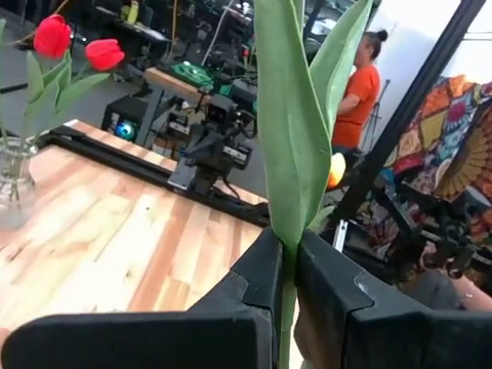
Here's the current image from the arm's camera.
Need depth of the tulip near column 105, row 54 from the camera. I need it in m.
~0.436m.
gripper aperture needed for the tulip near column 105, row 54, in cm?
~4.4cm.
